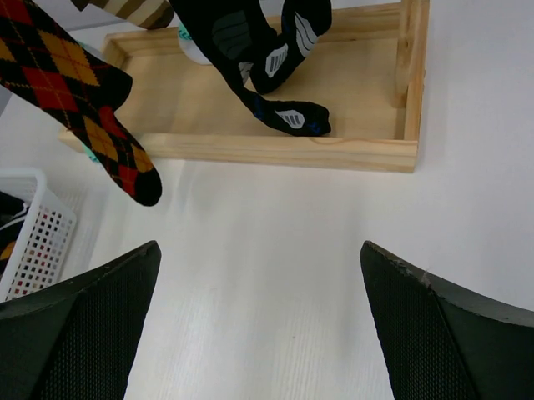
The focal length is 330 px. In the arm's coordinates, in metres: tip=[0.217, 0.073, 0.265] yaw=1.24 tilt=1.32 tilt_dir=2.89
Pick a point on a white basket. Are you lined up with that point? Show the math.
White basket: at (39, 252)
Going straight down, the gripper lands at: (327, 311)
Gap right in the picture ≈ -0.383 m
Gap up in the picture ≈ 0.083 m
Picture right, in the arm's axes = (cos(yaw), sin(yaw)) = (cos(1.24), sin(1.24)) = (0.325, 0.946)
Picture up, in the arm's axes = (-sin(yaw), cos(yaw)) = (-0.946, 0.325)
Move = gap right × picture right + gap up × picture up = -0.383 × (0.325, 0.946) + 0.083 × (-0.946, 0.325) = (-0.203, -0.335) m
Goal = tip + move = (0.217, 0.073) + (-0.203, -0.335) = (0.014, -0.262) m
Length of the move = √((-0.203)² + (-0.335)²) = 0.392 m
Lined up (within 0.02 m)? 0.392 ≥ 0.02, so no
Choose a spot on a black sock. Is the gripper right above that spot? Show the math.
Black sock: at (306, 18)
Going straight down, the gripper lands at: (327, 311)
Gap right in the picture ≈ 0.019 m (as if seen from straight overhead; perspective puts the point's pixel left of the landing spot)
Gap up in the picture ≈ 0.289 m
Picture right, in the arm's axes = (cos(yaw), sin(yaw)) = (cos(1.24), sin(1.24)) = (0.325, 0.946)
Picture up, in the arm's axes = (-sin(yaw), cos(yaw)) = (-0.946, 0.325)
Move = gap right × picture right + gap up × picture up = 0.019 × (0.325, 0.946) + 0.289 × (-0.946, 0.325) = (-0.267, 0.112) m
Goal = tip + move = (0.217, 0.073) + (-0.267, 0.112) = (-0.050, 0.185) m
Length of the move = √((-0.267)² + 0.112²) = 0.290 m
Lined up (within 0.02 m)? 0.290 ≥ 0.02, so no
